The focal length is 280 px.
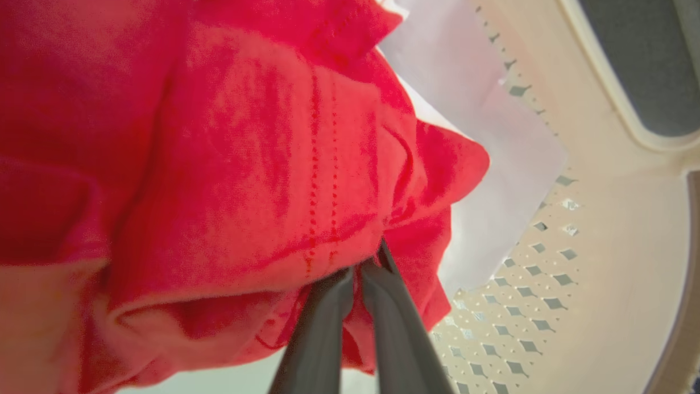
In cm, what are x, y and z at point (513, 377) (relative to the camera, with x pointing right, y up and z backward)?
(7.6, -8.4, -12.2)

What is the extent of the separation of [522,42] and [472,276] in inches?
4.79

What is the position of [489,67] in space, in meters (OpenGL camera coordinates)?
(0.060, 0.056, -0.120)

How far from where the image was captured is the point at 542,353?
12.0 cm

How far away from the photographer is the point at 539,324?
0.421ft

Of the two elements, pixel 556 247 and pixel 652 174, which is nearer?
pixel 652 174

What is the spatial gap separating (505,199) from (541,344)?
74mm

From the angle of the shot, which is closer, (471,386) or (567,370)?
(567,370)

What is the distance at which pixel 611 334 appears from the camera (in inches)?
4.21

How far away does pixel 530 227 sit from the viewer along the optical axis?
150 millimetres

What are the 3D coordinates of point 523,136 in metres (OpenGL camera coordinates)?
(0.082, 0.029, -0.130)

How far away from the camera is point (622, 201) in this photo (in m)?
0.110

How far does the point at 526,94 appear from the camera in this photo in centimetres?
11.6

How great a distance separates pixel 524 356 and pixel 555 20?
0.140m

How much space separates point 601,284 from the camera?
0.385ft

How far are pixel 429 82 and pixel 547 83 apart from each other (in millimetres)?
50

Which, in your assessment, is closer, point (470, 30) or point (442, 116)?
point (470, 30)

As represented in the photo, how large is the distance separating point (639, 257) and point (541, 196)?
0.155ft

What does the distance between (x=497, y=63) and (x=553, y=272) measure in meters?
0.104

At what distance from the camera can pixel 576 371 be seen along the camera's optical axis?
10.8 centimetres

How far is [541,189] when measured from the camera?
139 millimetres
